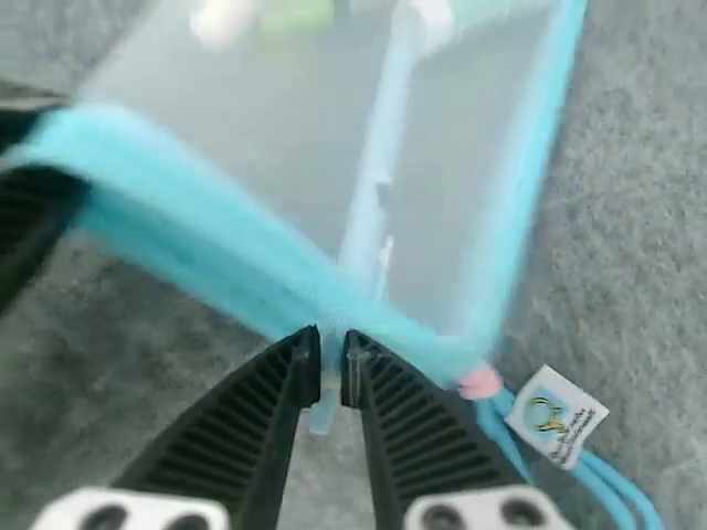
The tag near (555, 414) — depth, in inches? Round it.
~8 inches.
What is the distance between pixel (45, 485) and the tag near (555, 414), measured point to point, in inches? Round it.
~7 inches.
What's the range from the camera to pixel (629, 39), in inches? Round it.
~9 inches.
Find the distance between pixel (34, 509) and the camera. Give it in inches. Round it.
~7 inches.
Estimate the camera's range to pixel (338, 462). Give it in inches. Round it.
~7 inches.
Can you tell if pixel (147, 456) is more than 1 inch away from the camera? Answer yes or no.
Yes.
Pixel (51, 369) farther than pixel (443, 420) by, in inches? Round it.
~3 inches.
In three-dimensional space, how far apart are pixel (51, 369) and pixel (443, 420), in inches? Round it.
~6 inches.
